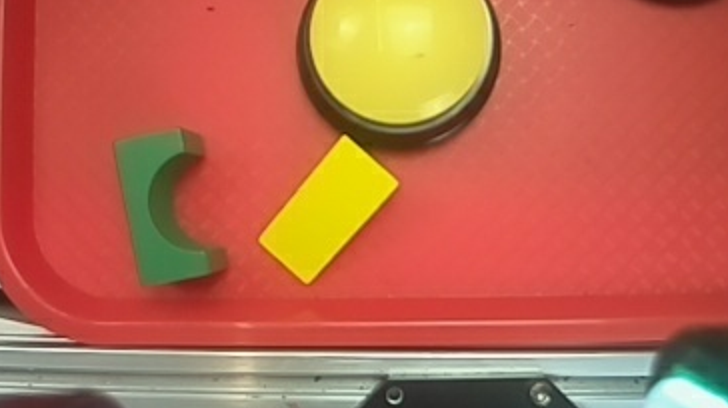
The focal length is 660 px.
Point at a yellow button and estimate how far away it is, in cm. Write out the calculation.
Pixel: (403, 35)
Endpoints: (311, 50), (495, 24)
Apparent size = sqrt((495 - 311)^2 + (50 - 24)^2) = 186 px
Physical size: about 7.4 cm
Distance from the camera = focal length * physical size / apparent size = 660 * 7.4 / 186 = 26.3 cm
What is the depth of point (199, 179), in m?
0.290
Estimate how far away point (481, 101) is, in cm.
27.7
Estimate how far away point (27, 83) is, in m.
0.288
